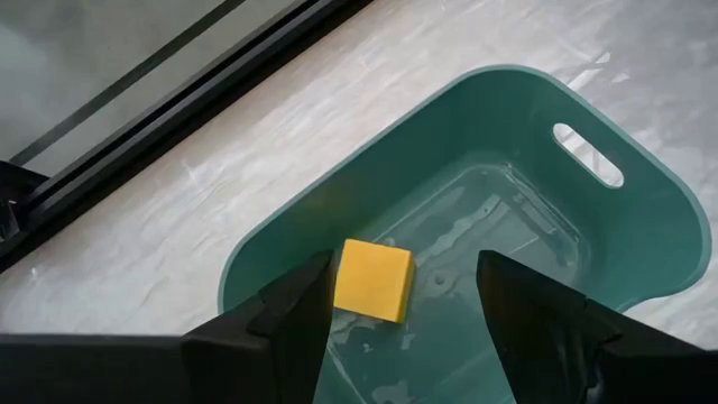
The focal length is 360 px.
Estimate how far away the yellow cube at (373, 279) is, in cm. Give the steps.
True size ≈ 3.0 cm
Edge pixels: (366, 315), (380, 245)
Size in the image = √((380 - 366)² + (315 - 245)²) = 71 px
Distance from the camera = focal length · true size / size in the image = 360 · 3.0 / 71 = 15.2 cm
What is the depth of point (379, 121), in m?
0.219
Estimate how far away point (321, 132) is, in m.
0.225
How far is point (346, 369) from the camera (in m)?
0.176
